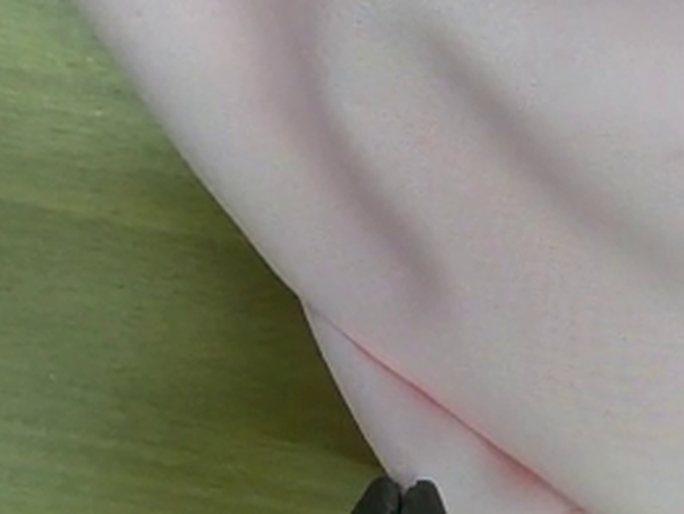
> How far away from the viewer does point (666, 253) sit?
I'd estimate 0.171 metres.
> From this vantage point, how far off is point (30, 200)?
It's 0.187 metres away.
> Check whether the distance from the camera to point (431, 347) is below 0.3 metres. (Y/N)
Y
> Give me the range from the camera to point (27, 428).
Its depth is about 0.191 metres.
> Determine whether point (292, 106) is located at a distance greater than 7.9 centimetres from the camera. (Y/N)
Y
